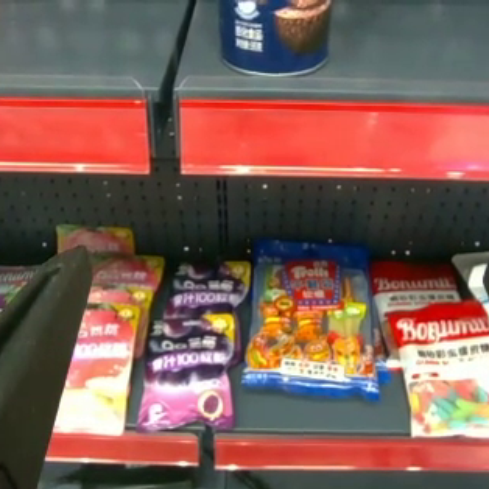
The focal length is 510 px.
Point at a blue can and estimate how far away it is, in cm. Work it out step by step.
Location: (273, 30)
Edge pixels: (221, 38), (327, 38)
Span in the image = 327 - 221 = 106 px
Physical span ≈ 5.9 cm
Depth = focal length · physical span / span in the image = 510 · 5.9 / 106 = 28.4 cm
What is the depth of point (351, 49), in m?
0.316
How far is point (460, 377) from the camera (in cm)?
58.0
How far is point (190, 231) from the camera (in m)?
0.713
